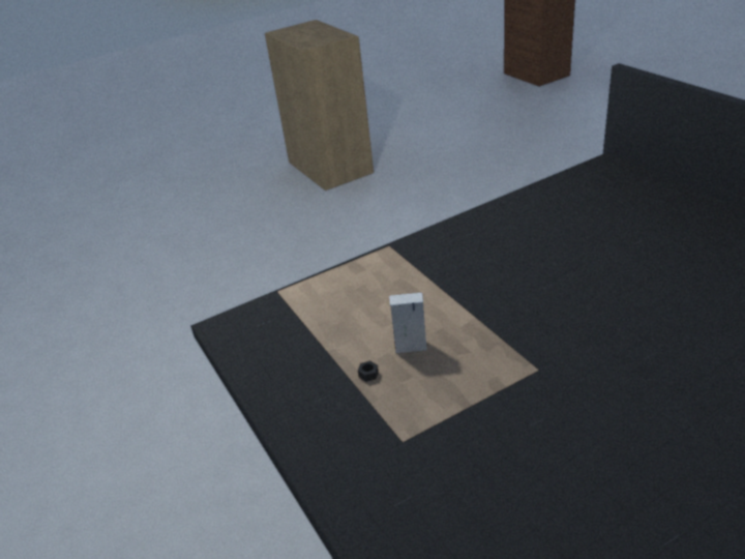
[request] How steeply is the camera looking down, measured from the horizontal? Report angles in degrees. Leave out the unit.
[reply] 35
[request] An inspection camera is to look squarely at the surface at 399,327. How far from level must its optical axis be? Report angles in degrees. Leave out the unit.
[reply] 0
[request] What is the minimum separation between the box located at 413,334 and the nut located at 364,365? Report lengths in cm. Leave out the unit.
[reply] 4
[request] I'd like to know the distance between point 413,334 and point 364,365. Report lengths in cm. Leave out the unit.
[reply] 8
